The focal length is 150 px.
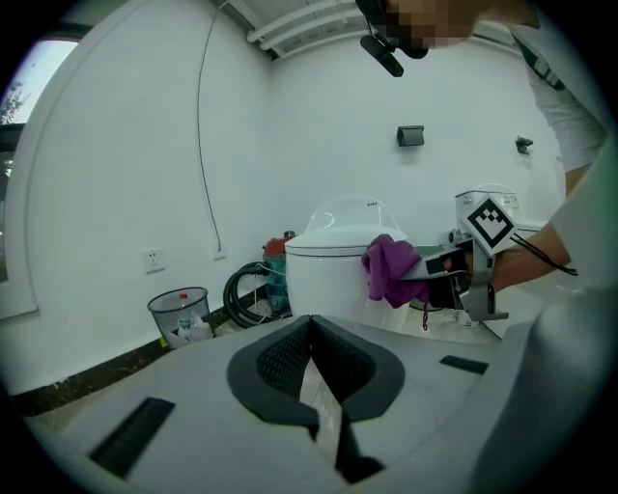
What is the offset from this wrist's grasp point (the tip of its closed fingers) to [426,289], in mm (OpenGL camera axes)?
(183, -17, -84)

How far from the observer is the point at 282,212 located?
122.6 cm

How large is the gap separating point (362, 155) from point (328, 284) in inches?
40.88

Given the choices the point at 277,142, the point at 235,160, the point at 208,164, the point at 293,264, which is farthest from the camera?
the point at 277,142

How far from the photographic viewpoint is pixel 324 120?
3.208 ft

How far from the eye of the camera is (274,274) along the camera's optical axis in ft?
2.701

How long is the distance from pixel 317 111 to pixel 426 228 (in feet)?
4.187

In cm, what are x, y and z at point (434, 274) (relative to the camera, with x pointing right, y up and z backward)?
(17.2, -3.9, -16.2)

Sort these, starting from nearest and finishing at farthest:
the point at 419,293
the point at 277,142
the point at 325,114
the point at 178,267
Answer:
the point at 419,293 < the point at 178,267 < the point at 325,114 < the point at 277,142

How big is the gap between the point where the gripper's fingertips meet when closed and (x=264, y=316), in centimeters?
71.0

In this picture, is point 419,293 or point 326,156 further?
point 326,156

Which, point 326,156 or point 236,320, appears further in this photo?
point 326,156

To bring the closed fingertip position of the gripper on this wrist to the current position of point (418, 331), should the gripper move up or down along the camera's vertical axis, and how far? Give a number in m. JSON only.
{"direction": "down", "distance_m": 0.331}

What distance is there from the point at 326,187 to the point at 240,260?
2.662ft

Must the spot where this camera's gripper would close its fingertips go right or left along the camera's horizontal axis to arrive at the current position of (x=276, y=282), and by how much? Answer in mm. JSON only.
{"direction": "left", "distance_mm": 193}

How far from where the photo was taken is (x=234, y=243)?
0.846 metres

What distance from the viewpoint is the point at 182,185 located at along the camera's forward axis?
0.532 metres

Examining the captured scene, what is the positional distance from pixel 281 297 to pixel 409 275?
0.734m

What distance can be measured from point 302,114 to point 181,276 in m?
1.504

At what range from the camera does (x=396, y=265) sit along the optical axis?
18.3 cm

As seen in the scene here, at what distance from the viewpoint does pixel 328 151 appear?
101.3cm

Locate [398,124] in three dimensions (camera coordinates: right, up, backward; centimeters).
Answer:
(66.1, 89.7, -78.8)

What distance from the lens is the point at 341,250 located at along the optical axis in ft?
0.883

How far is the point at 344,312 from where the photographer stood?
28.8cm

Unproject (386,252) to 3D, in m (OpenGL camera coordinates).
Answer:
(0.112, -0.009, -0.194)

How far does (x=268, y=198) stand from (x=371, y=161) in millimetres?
836
